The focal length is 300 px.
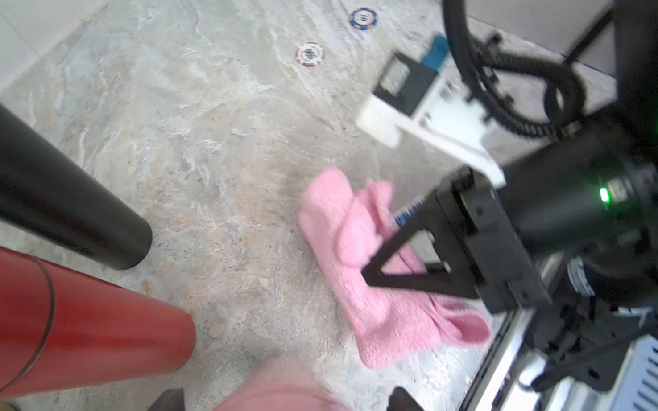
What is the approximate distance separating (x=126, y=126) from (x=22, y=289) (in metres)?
0.340

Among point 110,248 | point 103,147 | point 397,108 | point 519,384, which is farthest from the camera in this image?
point 103,147

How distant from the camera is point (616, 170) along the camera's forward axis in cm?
16.3

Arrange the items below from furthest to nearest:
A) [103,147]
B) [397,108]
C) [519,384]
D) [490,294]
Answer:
1. [103,147]
2. [519,384]
3. [397,108]
4. [490,294]

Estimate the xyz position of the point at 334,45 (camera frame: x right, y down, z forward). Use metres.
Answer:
(0.004, -0.213, 0.451)

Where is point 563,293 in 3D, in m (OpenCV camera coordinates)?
(0.226, 0.083, 0.325)

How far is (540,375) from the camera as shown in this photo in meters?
0.297

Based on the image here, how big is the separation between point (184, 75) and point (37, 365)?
0.399 m

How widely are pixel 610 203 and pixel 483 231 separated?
56 millimetres

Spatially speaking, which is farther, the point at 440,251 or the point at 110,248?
the point at 110,248

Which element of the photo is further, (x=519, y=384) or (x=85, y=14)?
(x=85, y=14)

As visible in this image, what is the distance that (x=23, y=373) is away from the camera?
0.347 feet

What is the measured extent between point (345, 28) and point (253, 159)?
241 mm

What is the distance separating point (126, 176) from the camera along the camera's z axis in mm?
349

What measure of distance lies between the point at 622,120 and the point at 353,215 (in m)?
0.149

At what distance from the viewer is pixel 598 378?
0.295 m

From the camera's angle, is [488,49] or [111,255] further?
[111,255]

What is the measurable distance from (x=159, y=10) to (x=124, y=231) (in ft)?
1.241

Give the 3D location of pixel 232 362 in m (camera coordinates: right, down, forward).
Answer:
(-0.098, 0.148, 0.279)

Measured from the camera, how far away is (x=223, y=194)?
349 millimetres

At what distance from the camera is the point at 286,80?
1.385 feet

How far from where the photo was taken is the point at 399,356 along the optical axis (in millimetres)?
244

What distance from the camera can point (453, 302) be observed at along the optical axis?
242mm
